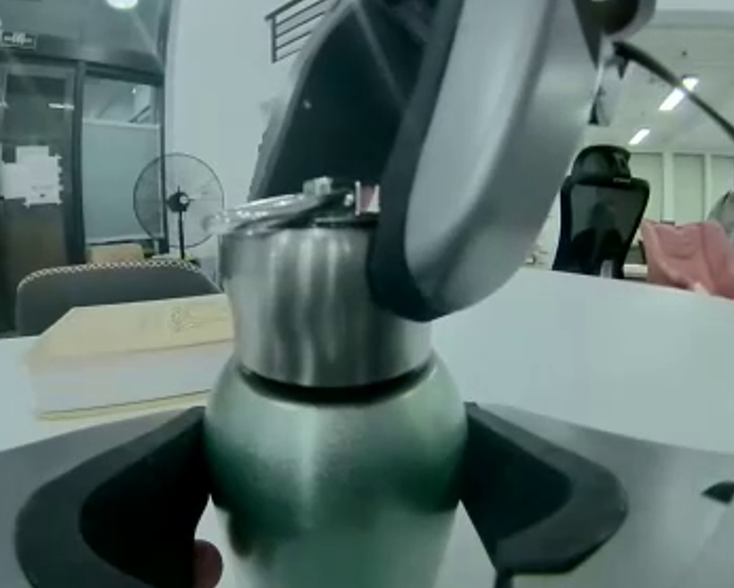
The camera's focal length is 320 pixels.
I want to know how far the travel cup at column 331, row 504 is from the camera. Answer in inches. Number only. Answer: 2.1
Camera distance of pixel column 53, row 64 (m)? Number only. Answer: 1.642
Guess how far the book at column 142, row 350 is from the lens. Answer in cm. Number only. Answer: 19.1
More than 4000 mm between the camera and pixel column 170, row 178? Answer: No
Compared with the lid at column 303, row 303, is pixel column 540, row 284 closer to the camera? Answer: No
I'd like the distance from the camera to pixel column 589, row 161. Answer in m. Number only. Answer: 1.097
